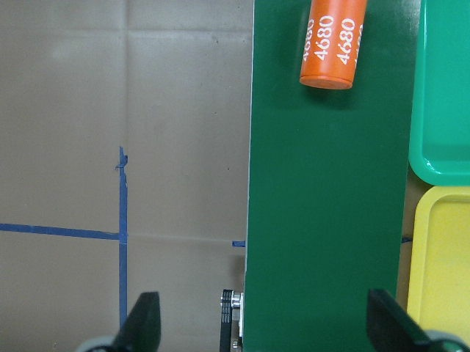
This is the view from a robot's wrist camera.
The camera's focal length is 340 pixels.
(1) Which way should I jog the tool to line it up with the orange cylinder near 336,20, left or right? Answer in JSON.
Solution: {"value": "right"}
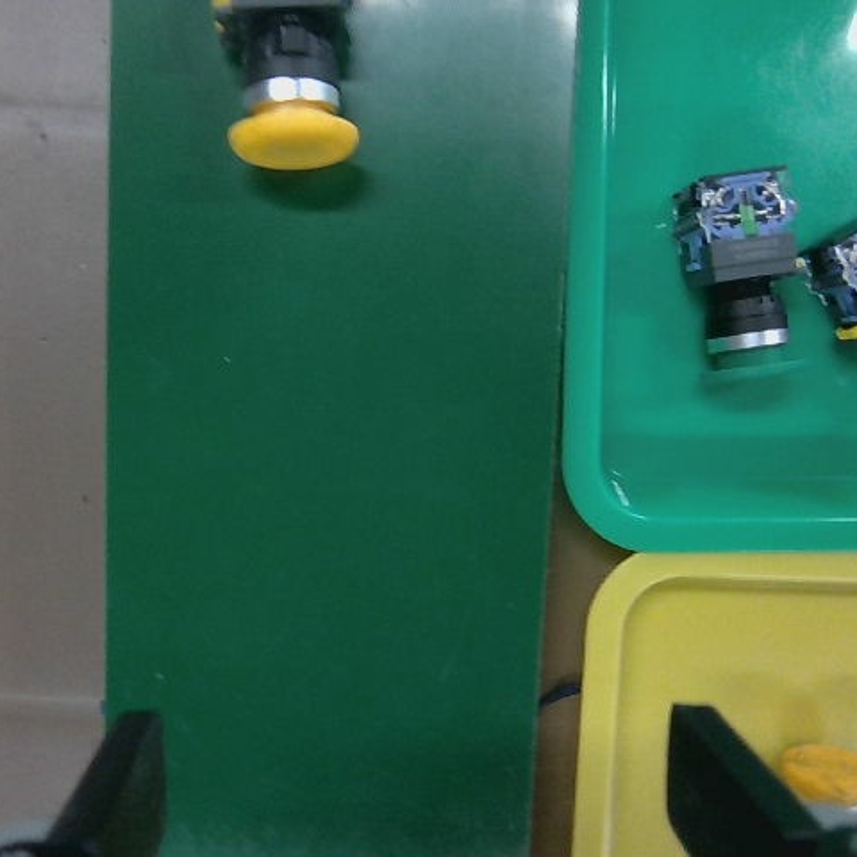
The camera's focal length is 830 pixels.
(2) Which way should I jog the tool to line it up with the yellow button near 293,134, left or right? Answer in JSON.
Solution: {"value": "left"}
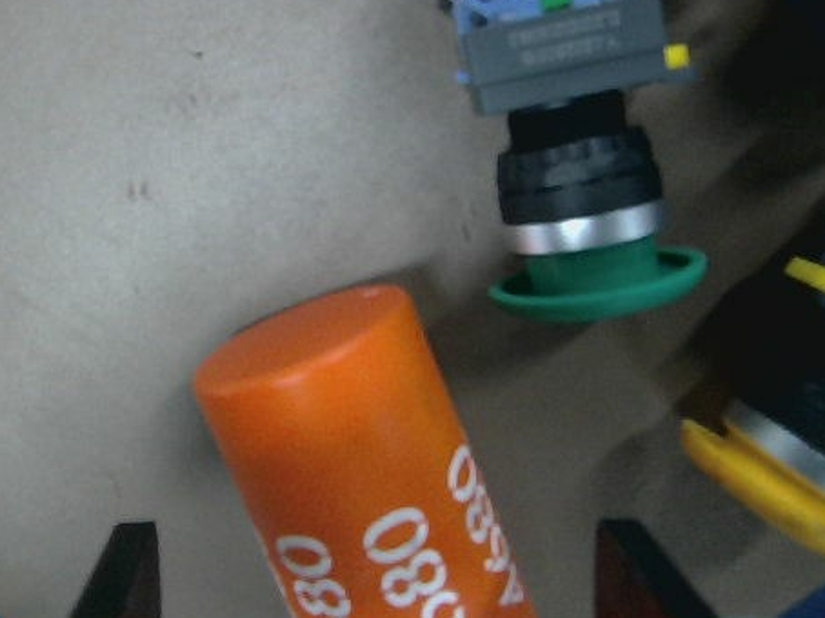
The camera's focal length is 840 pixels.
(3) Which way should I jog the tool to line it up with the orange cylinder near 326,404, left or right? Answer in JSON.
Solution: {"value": "left"}
